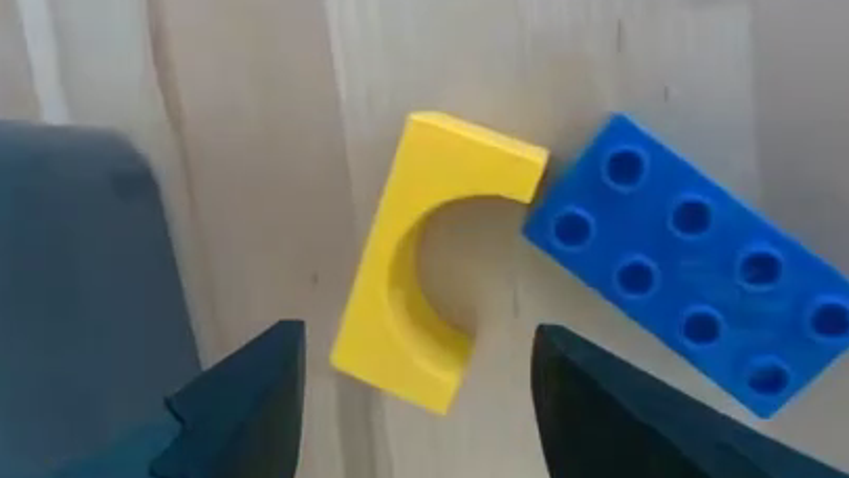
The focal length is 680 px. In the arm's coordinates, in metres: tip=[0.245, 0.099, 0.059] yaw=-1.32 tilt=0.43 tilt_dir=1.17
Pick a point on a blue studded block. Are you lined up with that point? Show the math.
Blue studded block: pixel (701, 261)
Spot straight below the gripper: (500, 268)
Gap right in the picture: about 0.050 m
Gap up in the picture: about 0.007 m
Picture right, in the arm's axes = (cos(yaw), sin(yaw)) = (cos(-1.32), sin(-1.32)) = (0.248, -0.969)
Picture up, in the arm's axes = (-sin(yaw), cos(yaw)) = (0.969, 0.248)
Move = gap right * picture right + gap up * picture up = 0.050 * (0.248, -0.969) + 0.007 * (0.969, 0.248) = (0.019, -0.047) m
New position = tip + move = (0.245, 0.099) + (0.019, -0.047) = (0.264, 0.052) m
Distance to move = sqrt(0.019^2 + (-0.047)^2) = 0.051 m
Lined up (within 0.02 m)? 0.051 >= 0.02, so no
